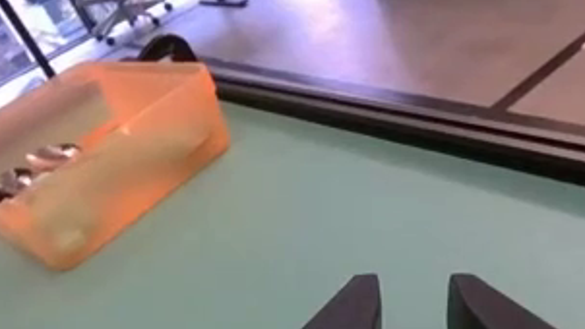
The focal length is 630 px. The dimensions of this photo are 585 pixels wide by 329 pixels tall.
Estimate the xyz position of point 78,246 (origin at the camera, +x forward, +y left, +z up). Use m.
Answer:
(0.460, 0.148, -0.059)

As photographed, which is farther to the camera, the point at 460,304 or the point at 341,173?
the point at 341,173

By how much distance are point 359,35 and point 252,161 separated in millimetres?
2862

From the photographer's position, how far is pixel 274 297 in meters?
0.341

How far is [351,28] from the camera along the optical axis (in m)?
3.394

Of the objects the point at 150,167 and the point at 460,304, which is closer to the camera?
the point at 460,304

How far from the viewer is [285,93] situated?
1.809 ft

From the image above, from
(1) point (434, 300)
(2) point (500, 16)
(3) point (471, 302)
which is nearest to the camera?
(3) point (471, 302)

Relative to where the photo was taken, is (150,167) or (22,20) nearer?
(150,167)

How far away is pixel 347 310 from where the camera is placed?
3.46 inches

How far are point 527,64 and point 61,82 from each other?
195.5 centimetres

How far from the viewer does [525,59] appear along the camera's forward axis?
91.59 inches

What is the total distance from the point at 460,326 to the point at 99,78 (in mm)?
647

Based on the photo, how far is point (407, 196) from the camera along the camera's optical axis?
0.369 meters

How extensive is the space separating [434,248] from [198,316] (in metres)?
0.136

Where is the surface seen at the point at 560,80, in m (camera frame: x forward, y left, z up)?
(2.091, -0.919, 0.290)

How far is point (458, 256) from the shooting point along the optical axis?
0.307 meters

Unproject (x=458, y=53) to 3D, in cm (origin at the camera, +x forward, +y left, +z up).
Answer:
(260.3, -69.3, 46.3)

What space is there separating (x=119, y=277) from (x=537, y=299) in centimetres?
27.3

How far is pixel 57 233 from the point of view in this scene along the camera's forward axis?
0.448 metres

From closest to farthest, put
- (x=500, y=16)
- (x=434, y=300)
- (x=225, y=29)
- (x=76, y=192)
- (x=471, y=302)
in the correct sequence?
(x=471, y=302) → (x=434, y=300) → (x=76, y=192) → (x=500, y=16) → (x=225, y=29)

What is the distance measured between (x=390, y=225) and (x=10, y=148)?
0.458 metres

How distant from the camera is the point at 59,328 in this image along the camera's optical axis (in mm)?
404
